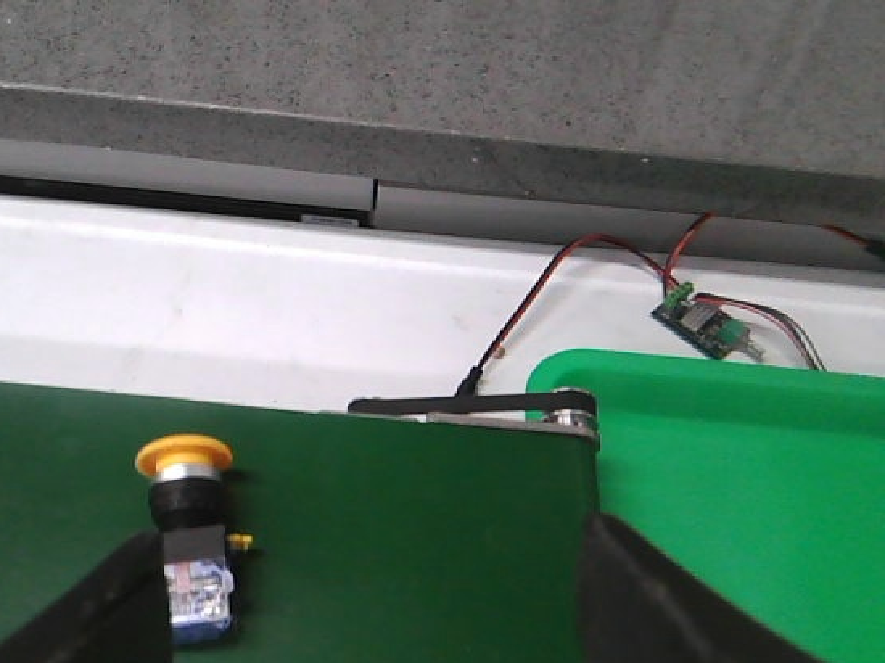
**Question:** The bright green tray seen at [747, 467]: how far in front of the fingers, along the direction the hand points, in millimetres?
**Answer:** Close to 272 mm.

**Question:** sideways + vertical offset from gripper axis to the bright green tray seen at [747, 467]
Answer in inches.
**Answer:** Shift 7.8 in right and 4.9 in down.

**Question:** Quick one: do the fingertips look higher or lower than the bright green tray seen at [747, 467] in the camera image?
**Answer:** In the camera image, the fingertips appear lower than the bright green tray seen at [747, 467].

